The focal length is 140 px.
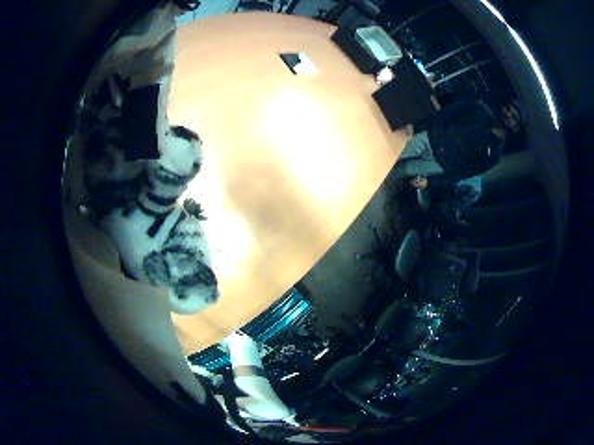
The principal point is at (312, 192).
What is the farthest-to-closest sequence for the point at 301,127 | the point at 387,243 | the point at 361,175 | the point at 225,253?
the point at 387,243, the point at 361,175, the point at 301,127, the point at 225,253

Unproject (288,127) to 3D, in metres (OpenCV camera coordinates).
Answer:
(-0.087, -0.205, 0.426)

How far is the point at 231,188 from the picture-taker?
320mm

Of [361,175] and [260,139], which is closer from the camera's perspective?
[260,139]

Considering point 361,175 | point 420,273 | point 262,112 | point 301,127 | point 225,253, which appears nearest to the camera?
point 225,253

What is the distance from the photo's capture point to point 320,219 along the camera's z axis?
43.3 centimetres

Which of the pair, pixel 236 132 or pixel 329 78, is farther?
pixel 329 78

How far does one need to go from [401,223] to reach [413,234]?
3.438ft

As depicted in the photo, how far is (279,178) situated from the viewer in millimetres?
388

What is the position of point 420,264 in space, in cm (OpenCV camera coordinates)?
(118.8, 84.8, 117.8)

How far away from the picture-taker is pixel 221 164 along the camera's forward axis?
0.32 m

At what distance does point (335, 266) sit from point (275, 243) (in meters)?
1.23

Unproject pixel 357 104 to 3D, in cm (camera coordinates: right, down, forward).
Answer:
(22.2, -44.4, 63.7)

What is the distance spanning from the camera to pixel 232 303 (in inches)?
10.41

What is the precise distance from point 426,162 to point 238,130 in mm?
1178

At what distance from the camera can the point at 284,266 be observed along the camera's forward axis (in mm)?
355

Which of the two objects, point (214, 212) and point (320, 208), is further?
point (320, 208)

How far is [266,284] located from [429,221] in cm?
237.3

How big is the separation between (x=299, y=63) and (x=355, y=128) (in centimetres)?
40.8

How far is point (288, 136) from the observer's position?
1.381 feet

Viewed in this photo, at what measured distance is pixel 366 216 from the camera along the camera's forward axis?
1641 millimetres

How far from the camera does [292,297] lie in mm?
389

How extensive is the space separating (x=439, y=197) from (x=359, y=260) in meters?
1.43
